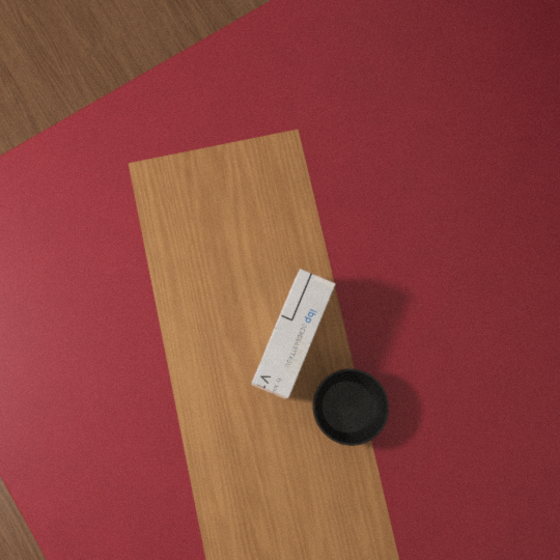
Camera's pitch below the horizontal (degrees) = 80°
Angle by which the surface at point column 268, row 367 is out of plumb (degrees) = 90°
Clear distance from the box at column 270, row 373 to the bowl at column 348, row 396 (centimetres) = 2.7 centimeters
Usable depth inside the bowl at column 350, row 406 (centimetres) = 2.4 centimeters
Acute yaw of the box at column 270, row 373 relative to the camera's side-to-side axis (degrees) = 67°
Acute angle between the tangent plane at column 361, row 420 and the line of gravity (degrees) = 89°
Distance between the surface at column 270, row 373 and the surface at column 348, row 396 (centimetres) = 11.5 centimeters
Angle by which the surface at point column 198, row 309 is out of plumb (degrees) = 90°
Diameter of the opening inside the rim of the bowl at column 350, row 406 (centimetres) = 7.8 centimeters
